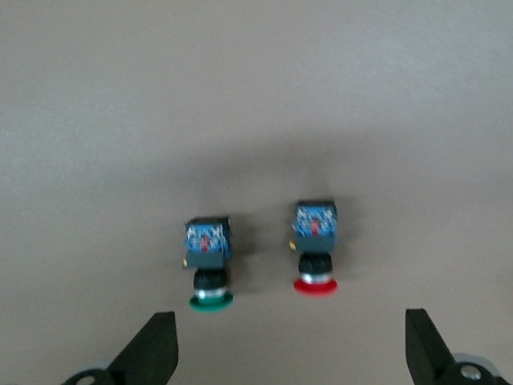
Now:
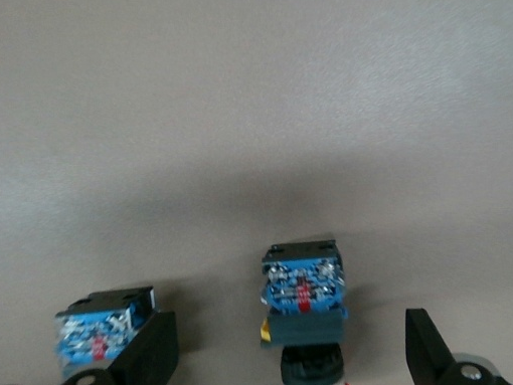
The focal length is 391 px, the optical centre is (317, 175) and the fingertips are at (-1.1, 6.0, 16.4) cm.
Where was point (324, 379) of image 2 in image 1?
[321, 270]
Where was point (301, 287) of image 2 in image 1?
[313, 222]
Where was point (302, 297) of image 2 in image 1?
[314, 227]
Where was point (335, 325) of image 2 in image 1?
[331, 244]
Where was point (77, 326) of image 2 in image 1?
[194, 231]
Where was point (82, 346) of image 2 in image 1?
[197, 242]
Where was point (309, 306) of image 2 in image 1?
[317, 232]
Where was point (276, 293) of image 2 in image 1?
[300, 223]
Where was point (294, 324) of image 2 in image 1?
[308, 241]
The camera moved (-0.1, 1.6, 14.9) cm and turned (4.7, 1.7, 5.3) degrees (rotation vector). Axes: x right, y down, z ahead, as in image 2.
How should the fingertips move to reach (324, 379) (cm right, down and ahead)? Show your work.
In image 1: (321, 270)
Lens distortion: small
With the camera's turn undone = (321, 270) rotated by (-4.7, -1.7, -5.3) degrees = (320, 304)
Parallax in y = 304 − 379 = -75 px
Pixels from centre = 304 − 175 = 129 px
Depth = (focal length × move down − pixels from centre × move ahead) / parallax = (391 × 1.6 − 129 × 14.9) / (-75) = (625.6 − 1922.1) / (-75) = -1296.5 / (-75) = 17.3 cm
Right of the camera = (x − centre x) × depth / focal length = (324 − 317) × 17.3 / 391 = 0.3 cm
Down from the camera = (y − centre y) × depth / focal length = (379 − 175) × 17.3 / 391 = 9.0 cm
Offset = (right, down, depth) − fingertips = (0.3, 9.0, 17.3) − (-1.1, 6.0, 16.4) = (1.4, 3.0, 0.9) cm
Between the fingers? no
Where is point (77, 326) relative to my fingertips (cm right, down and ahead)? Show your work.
In image 1: (194, 231)
Lens distortion: small
With the camera's turn undone = (194, 231) rotated by (-4.7, -1.7, -5.3) degrees = (186, 277)
Parallax in x = 186 − 77 = 109 px
Pixels from centre = 186 − 317 = -131 px
Depth = (focal length × move right − pixels from centre × move ahead) / parallax = (391 × (-0.1) − (-131) × 14.9) / 109 = (-39.1 − (-1951.9)) / 109 = 1912.8 / 109 = 17.5 cm
Right of the camera ≈ -10.9 cm
Down from the camera ≈ 6.8 cm
Offset = (right, down, depth) − fingertips = (-10.9, 6.8, 17.5) − (-1.1, 6.0, 16.4) = (-9.8, 0.8, 1.1) cm
Between the fingers? no
